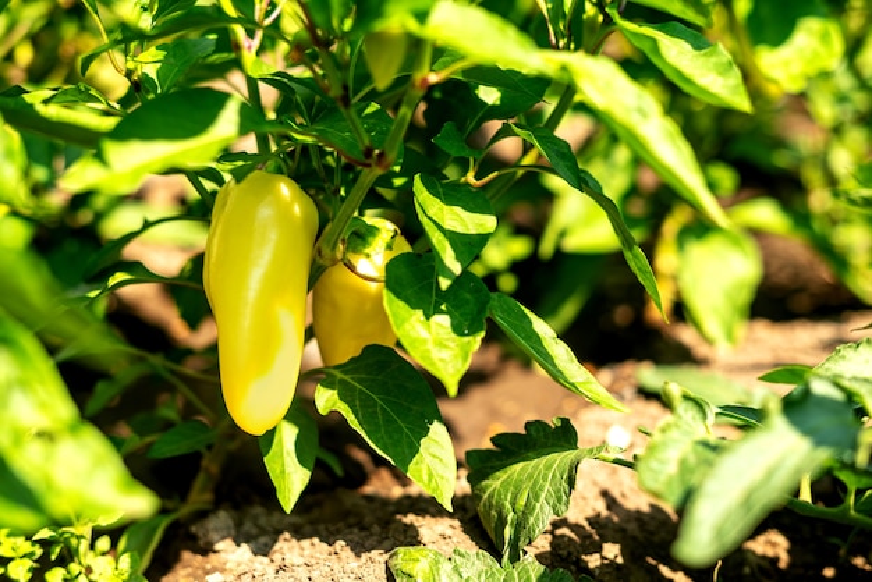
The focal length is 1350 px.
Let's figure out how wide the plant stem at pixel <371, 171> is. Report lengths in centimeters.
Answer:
approximately 0.9 cm
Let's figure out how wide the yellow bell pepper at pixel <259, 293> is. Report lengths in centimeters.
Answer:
approximately 4.6 cm
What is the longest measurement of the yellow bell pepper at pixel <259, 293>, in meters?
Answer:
approximately 0.119 m
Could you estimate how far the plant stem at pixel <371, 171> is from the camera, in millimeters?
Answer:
approximately 581 mm
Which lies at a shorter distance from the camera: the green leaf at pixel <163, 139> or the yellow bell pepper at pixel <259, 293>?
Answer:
the green leaf
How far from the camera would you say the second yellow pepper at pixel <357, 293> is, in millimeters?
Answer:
approximately 664 mm
